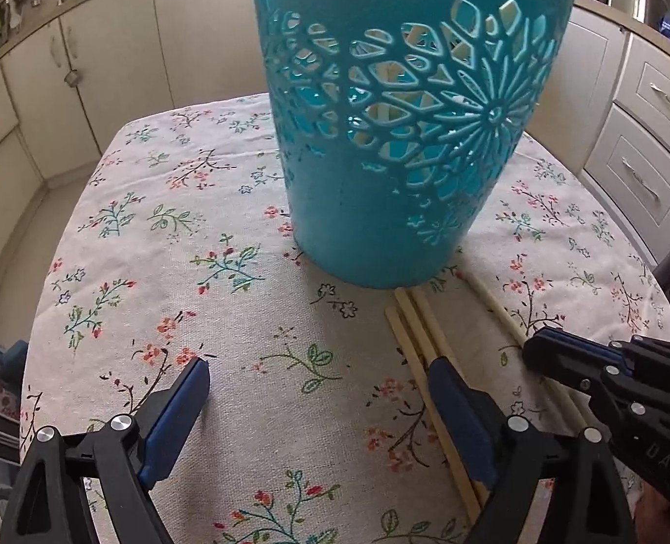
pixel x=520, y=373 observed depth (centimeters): 12
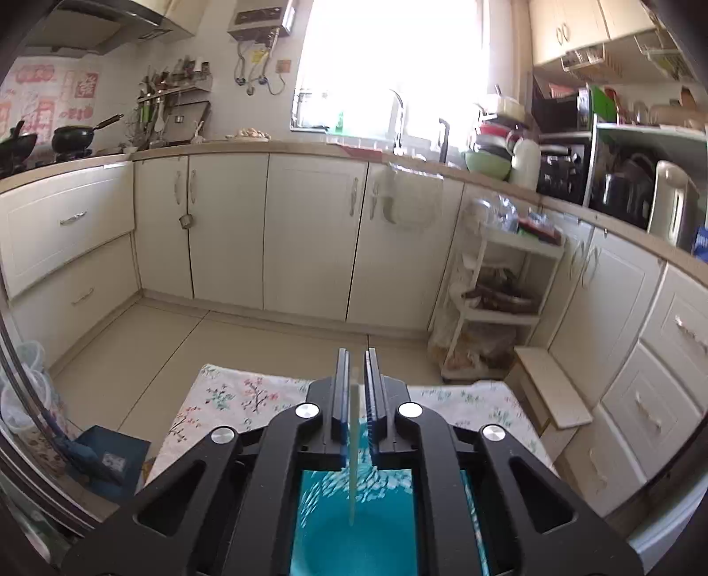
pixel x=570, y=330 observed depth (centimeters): 71
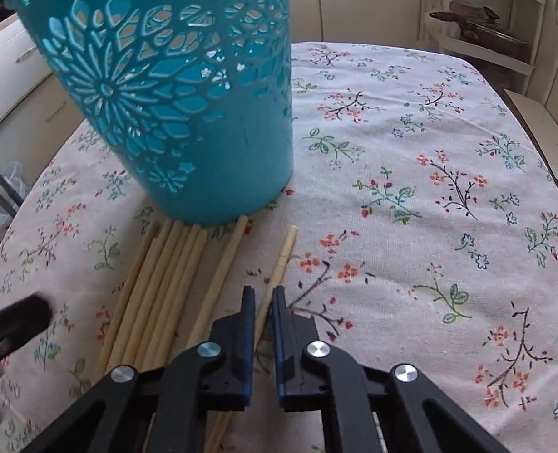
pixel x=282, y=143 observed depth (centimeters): 15
